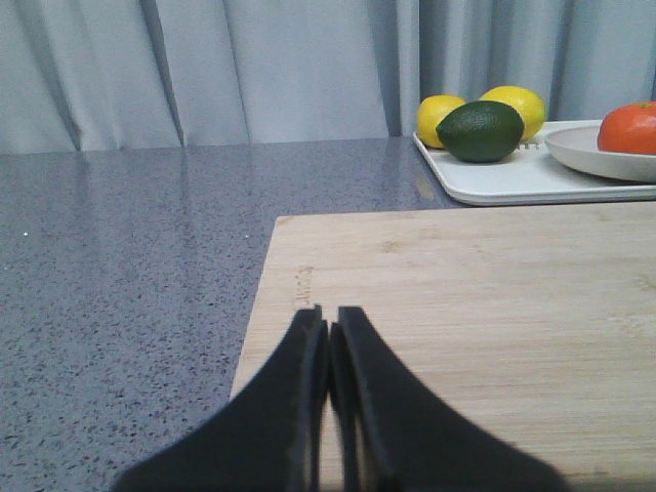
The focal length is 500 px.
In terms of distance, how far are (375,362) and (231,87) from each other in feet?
1.941

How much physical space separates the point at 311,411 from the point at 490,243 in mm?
273

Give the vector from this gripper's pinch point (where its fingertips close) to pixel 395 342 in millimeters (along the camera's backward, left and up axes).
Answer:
(-114, -31, -21)

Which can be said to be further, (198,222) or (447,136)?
(447,136)

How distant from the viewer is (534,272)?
0.942ft

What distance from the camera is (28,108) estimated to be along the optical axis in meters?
0.635

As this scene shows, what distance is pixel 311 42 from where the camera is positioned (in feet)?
2.009

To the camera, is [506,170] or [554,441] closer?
[554,441]

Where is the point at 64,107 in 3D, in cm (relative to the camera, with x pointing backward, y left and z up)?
(-63.7, 33.0, 14.7)

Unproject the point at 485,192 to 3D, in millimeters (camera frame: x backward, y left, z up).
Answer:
(-449, -139, 29)

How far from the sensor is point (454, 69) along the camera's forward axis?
644mm

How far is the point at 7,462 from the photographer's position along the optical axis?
197mm

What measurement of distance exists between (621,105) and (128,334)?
2.134 ft

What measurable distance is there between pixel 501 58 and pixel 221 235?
0.473m

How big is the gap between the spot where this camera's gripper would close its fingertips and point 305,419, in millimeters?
48

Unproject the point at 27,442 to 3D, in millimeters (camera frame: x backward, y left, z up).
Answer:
(-207, 122, -88)

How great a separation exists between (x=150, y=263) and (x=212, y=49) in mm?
352

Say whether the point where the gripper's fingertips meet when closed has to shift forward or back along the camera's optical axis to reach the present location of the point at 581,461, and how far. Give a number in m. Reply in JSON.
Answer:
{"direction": "forward", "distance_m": 0.052}

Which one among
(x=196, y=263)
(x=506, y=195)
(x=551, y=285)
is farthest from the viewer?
(x=506, y=195)

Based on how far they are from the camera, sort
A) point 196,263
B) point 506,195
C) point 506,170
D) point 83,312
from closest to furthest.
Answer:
point 83,312 → point 196,263 → point 506,195 → point 506,170

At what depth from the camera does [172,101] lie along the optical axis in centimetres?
64.2

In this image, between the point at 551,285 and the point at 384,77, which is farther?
the point at 384,77

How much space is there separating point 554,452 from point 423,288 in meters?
0.113

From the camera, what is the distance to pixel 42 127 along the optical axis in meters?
0.645

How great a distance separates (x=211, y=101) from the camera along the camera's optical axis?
63.6 centimetres

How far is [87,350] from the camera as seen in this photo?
262 millimetres

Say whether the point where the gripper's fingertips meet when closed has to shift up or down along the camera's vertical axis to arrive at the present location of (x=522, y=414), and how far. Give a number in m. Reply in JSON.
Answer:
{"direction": "down", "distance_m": 0.037}
